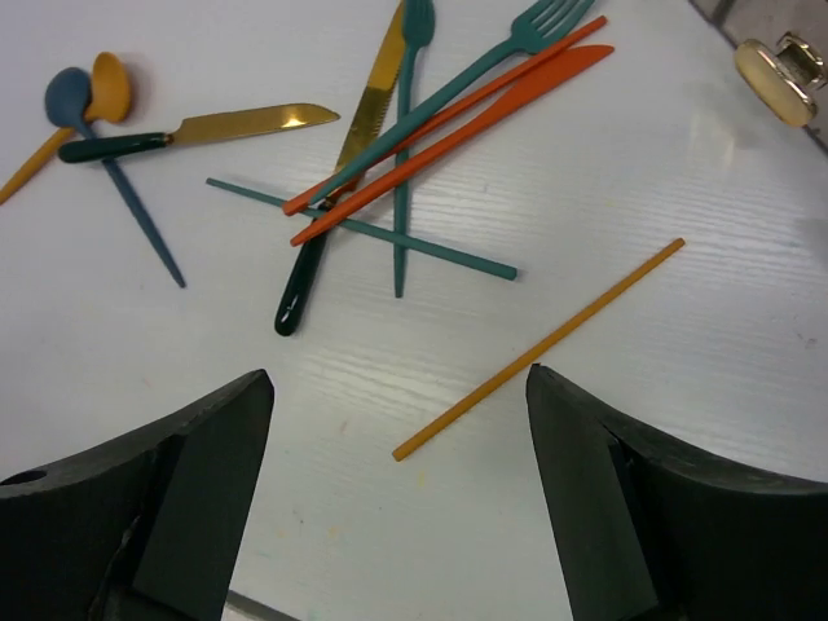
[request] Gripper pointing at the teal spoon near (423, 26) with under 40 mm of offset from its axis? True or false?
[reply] true
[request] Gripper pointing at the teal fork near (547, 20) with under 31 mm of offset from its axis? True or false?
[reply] false
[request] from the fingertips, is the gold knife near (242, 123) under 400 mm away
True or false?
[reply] true
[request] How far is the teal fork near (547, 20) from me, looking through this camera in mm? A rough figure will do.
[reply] 249
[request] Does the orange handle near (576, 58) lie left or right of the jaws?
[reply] right
